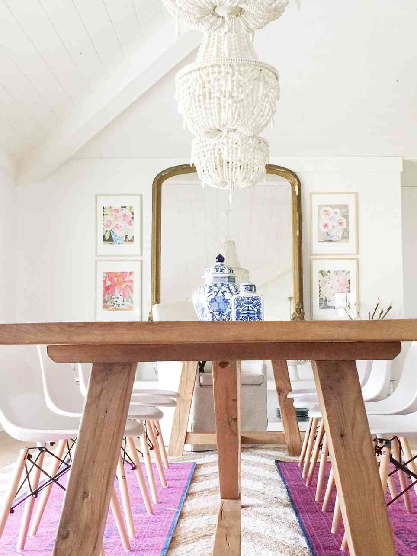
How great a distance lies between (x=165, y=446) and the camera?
4059 mm

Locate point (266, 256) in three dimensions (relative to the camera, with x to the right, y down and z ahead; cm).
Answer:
(52, -19, 589)

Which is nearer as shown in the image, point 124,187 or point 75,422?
point 75,422

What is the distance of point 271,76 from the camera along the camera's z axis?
10.3 feet

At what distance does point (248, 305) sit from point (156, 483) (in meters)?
1.56

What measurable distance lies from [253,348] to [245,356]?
0.10 meters

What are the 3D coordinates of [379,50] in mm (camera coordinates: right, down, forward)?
(1244, -1652, 4752)

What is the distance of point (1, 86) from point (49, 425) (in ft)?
10.8

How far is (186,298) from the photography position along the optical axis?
227 inches

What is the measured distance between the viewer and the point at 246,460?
3.64m

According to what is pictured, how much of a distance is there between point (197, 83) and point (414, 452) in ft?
8.44

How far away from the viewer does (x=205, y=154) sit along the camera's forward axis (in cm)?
367

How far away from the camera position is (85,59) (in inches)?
182

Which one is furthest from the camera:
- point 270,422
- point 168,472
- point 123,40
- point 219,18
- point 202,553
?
point 270,422

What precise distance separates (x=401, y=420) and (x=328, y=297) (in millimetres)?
3793

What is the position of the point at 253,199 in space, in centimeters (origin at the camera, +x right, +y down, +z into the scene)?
(41, -71, 594)

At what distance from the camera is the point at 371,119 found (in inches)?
219

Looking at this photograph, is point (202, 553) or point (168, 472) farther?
point (168, 472)

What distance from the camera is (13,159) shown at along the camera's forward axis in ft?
18.9

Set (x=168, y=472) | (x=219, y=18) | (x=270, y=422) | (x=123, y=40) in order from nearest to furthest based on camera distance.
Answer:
(x=219, y=18) → (x=168, y=472) → (x=123, y=40) → (x=270, y=422)

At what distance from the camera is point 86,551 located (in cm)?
135

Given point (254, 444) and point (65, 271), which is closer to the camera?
point (254, 444)

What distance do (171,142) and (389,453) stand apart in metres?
4.31
